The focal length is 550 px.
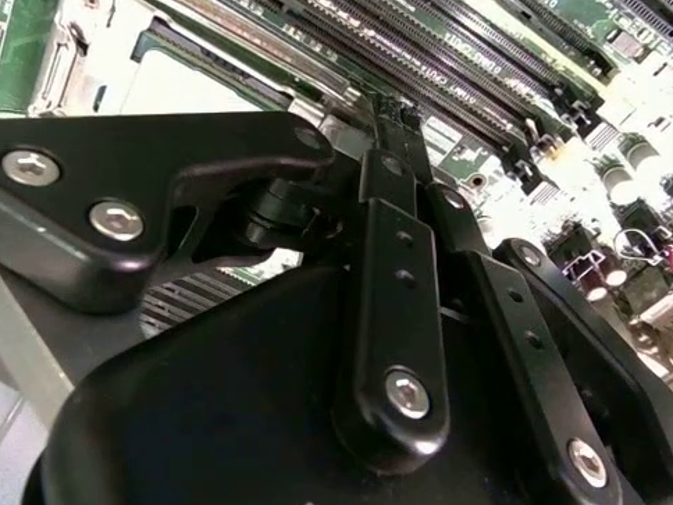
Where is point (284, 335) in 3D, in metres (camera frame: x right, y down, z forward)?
(-0.007, 0.012, 0.078)

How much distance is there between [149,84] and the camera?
0.478 ft

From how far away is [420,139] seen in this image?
5.73 inches

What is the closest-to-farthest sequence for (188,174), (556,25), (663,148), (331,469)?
(331,469), (188,174), (556,25), (663,148)

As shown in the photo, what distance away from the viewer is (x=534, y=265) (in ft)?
0.409

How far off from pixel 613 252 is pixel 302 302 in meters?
0.131

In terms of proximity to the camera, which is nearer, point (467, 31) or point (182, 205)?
point (182, 205)

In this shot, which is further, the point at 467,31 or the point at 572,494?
the point at 467,31

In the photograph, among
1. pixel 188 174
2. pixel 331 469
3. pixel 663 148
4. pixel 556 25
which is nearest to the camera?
pixel 331 469

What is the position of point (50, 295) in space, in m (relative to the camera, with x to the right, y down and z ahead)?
(-0.038, 0.006, 0.073)

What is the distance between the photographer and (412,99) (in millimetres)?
150

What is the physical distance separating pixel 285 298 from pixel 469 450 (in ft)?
0.111

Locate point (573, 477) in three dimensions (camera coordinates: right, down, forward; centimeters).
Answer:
(3.0, 2.9, 7.0)

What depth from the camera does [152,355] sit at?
66mm

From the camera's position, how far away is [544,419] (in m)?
0.076

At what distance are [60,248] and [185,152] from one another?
3.1cm

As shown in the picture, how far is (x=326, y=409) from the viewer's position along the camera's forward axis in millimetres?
71

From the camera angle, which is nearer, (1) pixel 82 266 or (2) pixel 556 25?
(1) pixel 82 266

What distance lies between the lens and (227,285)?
7.94 inches

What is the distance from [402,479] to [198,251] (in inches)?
2.37

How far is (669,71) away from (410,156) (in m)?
0.074

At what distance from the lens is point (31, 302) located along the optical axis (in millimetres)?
71

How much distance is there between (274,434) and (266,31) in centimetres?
11.0
